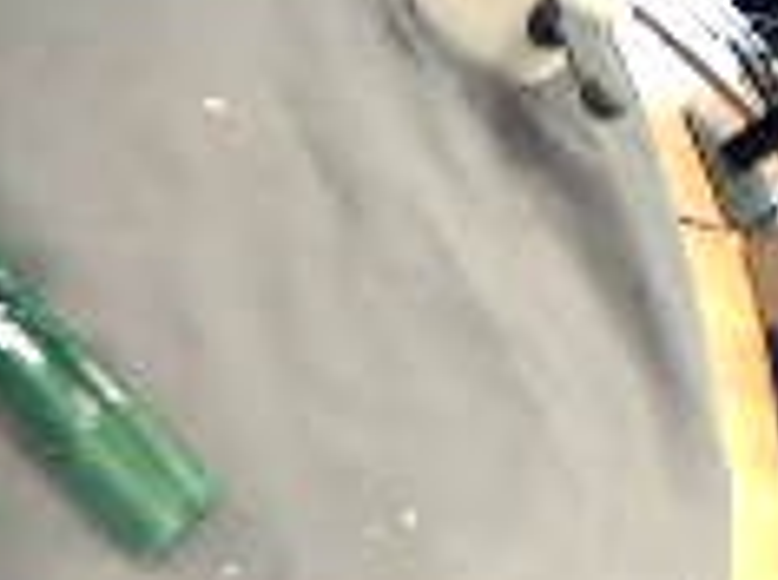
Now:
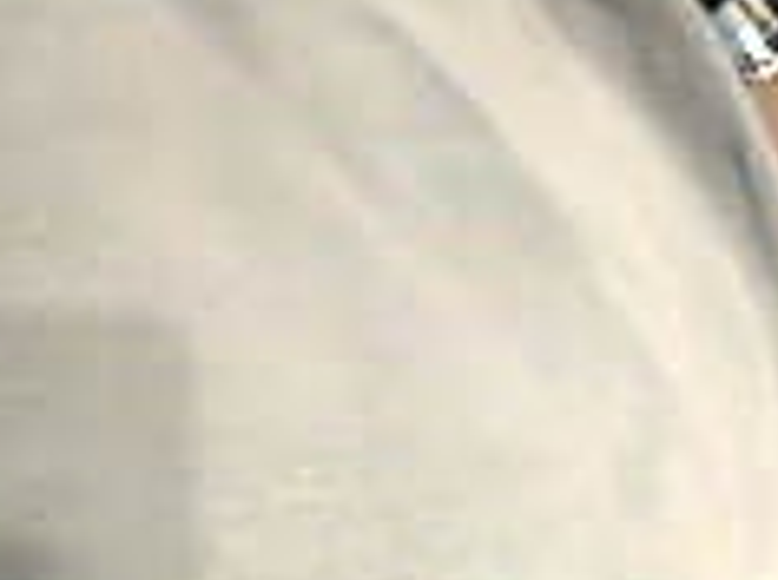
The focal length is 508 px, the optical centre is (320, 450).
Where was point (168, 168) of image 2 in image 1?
[318, 275]
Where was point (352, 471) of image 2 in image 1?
[365, 400]
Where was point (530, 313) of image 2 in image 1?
[460, 361]
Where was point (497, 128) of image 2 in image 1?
[465, 275]
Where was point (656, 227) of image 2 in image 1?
[557, 333]
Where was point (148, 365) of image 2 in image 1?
[300, 342]
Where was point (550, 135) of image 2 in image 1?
[496, 279]
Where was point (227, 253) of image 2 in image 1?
[334, 311]
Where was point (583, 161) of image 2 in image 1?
[514, 294]
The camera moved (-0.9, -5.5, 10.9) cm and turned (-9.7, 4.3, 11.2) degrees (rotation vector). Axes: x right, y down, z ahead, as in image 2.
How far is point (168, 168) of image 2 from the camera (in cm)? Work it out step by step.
Match in image 1: (318, 275)
Lens distortion: too large to triangulate
Depth ≈ 6.5 cm
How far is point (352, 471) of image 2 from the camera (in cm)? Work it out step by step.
Match in image 1: (365, 400)
Lens distortion: small
With the camera's turn undone = (365, 400) rotated by (9.7, -4.3, -11.2) degrees = (308, 307)
Shift in y = 307 − 471 = -164 px
Pixels from centre = 307 − 450 = -143 px
Depth = (focal length × move down − pixels from centre × move ahead) ÷ shift = (508 × (-5.5) − (-143) × 10.9) ÷ (-164) = (-2794 − (-1558.7)) ÷ (-164) = -1235.3 ÷ (-164) = 7.5 cm
